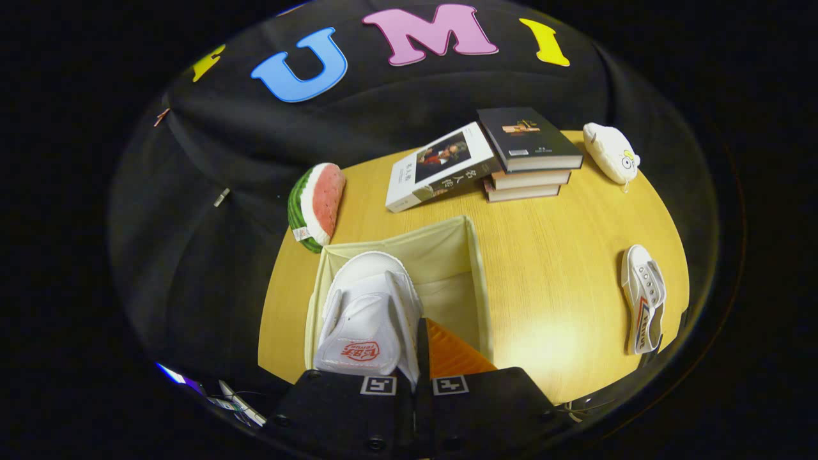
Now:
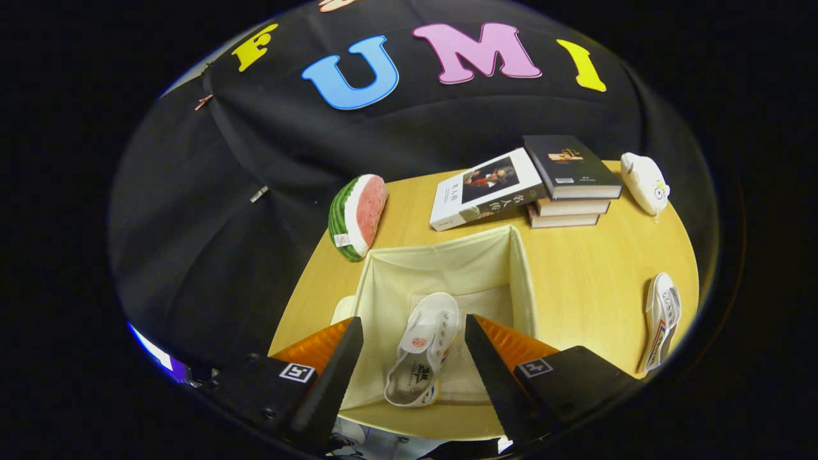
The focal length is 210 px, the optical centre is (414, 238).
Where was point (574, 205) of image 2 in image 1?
[532, 176]
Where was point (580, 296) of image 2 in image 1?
[546, 270]
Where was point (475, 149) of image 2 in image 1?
[429, 127]
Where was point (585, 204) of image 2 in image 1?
[544, 175]
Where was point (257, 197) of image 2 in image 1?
[220, 201]
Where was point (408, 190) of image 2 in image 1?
[365, 173]
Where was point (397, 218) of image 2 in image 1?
[355, 203]
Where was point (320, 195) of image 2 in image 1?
[280, 188]
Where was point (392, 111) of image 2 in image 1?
[342, 98]
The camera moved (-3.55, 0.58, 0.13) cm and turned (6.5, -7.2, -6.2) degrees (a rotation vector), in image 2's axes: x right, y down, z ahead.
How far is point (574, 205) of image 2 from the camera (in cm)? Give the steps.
Same point in image 1: (532, 176)
Lens distortion: too large to triangulate
Depth by eye ≈ 32.4 cm
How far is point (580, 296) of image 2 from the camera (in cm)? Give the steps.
Same point in image 1: (546, 270)
Lens distortion: too large to triangulate
Depth by eye ≈ 27.2 cm
